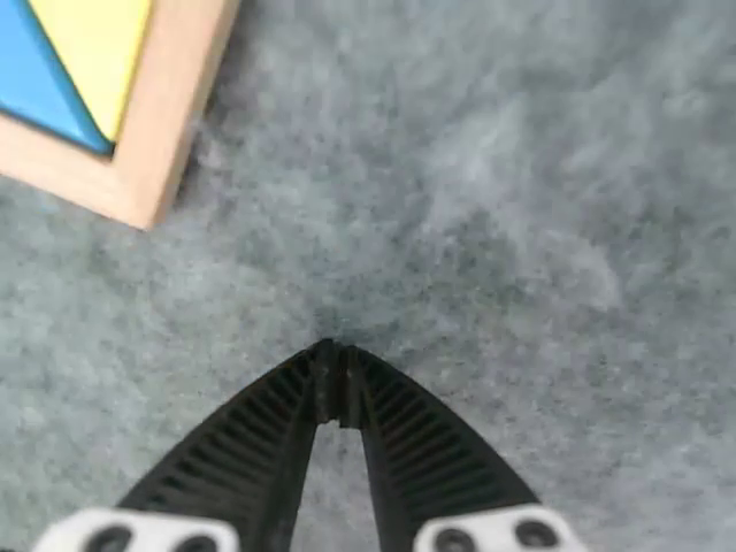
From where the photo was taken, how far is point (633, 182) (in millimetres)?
99

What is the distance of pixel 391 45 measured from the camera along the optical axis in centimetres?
9.1

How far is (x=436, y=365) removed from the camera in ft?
0.382

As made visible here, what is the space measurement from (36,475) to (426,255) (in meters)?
0.116

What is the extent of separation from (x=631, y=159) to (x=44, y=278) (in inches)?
4.75

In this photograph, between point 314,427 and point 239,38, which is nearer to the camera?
point 239,38

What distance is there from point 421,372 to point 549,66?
0.067m

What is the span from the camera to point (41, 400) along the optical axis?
0.406ft

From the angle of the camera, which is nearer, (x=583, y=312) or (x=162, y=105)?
(x=162, y=105)

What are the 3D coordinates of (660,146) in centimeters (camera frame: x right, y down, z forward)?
(5.2, -2.4, 9.6)

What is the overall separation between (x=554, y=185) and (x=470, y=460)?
2.09 inches

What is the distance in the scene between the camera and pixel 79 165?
9.1cm

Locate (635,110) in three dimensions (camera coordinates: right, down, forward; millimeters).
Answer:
(46, -30, 93)

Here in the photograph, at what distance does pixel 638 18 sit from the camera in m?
0.087

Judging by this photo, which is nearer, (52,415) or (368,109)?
(368,109)

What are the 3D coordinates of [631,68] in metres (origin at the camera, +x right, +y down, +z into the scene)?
(0.044, -0.036, 0.091)

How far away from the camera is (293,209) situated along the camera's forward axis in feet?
0.337

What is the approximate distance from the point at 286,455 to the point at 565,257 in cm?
6.6

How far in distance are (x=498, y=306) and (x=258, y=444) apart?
0.055 metres

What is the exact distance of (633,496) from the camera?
13.1 centimetres

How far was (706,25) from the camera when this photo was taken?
0.087m
